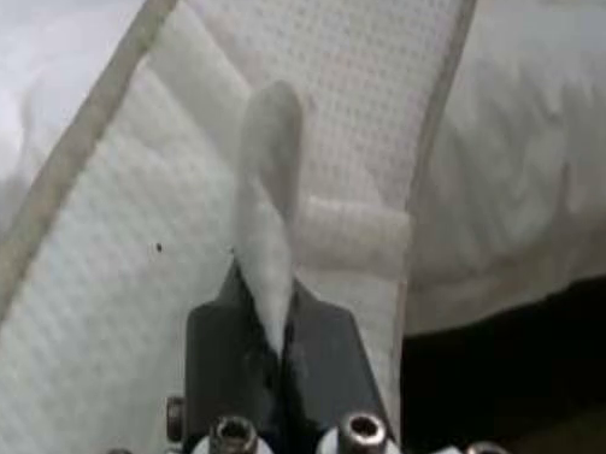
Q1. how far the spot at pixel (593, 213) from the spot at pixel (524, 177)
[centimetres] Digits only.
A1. 10.3

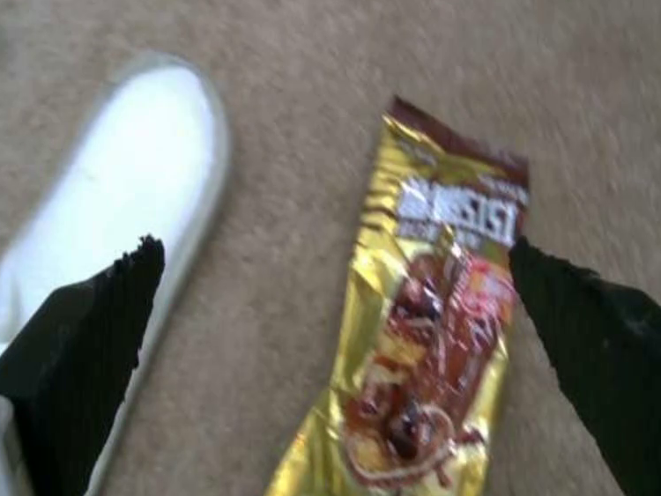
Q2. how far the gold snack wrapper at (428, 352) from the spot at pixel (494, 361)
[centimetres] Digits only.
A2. 2.7

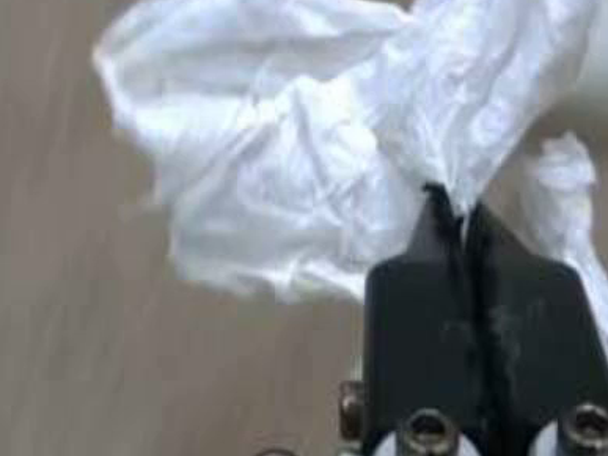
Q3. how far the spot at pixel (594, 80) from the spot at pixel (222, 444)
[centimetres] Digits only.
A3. 19.5

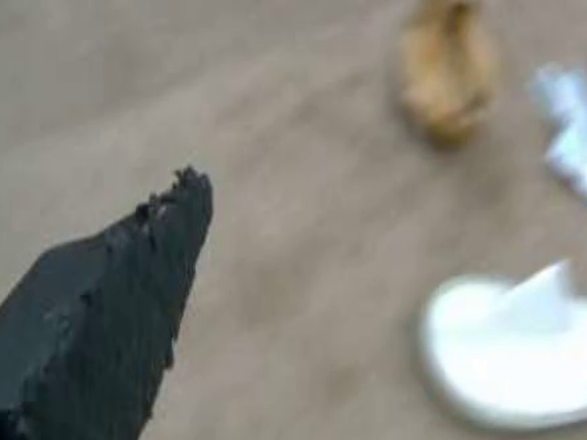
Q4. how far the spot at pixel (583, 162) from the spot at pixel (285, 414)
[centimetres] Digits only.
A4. 38.6

